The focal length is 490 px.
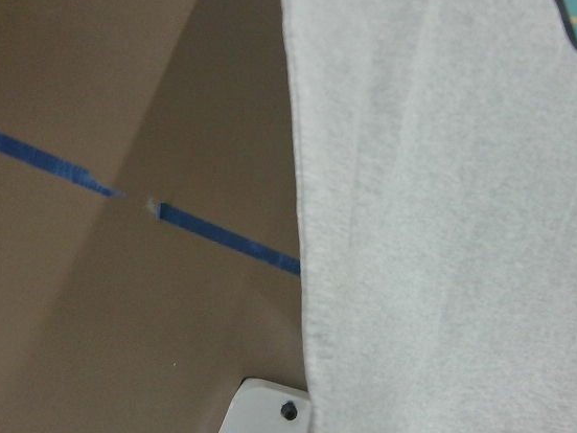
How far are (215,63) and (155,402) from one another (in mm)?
230

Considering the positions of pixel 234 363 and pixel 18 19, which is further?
pixel 234 363

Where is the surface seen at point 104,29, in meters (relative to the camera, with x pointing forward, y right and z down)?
(0.291, -0.112, -0.113)

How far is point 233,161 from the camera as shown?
0.326 metres

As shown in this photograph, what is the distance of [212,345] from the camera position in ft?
1.106

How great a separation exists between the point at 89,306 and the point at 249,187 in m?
0.128

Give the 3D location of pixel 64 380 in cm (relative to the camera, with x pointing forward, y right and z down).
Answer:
(30.7, -14.2, 10.4)

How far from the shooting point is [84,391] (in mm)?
311

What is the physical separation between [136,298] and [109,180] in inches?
3.10

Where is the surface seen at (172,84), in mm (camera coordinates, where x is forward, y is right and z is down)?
(308, -74, -84)

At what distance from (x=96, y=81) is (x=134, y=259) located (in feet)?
0.372

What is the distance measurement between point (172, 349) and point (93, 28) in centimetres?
21.1

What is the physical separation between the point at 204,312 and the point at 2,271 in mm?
126

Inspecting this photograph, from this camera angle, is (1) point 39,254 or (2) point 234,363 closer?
(1) point 39,254

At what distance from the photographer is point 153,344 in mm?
325

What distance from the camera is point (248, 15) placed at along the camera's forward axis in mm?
317

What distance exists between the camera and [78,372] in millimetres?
310

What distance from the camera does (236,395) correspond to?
33.2cm

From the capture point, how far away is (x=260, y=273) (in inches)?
13.38

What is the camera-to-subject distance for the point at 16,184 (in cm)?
28.4
